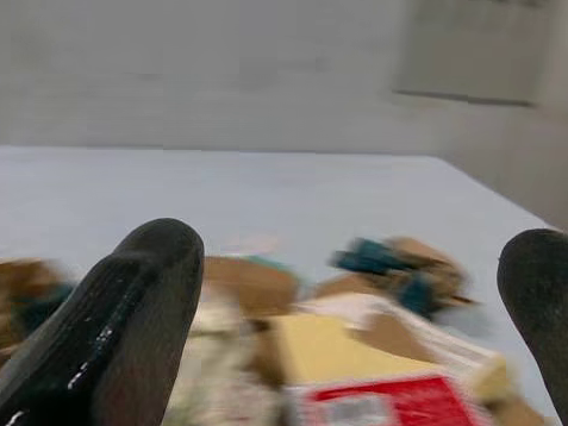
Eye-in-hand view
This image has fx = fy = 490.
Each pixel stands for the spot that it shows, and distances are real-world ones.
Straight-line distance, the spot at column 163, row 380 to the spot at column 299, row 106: 81.4 centimeters.
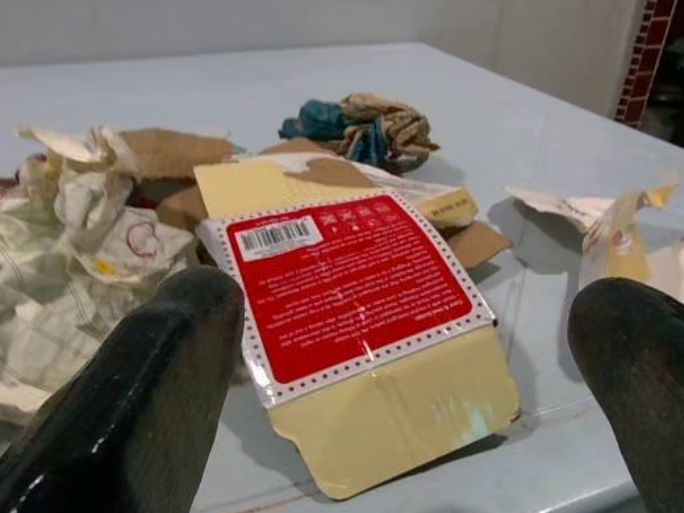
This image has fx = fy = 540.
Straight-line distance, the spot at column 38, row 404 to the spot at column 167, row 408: 11.1 centimeters.
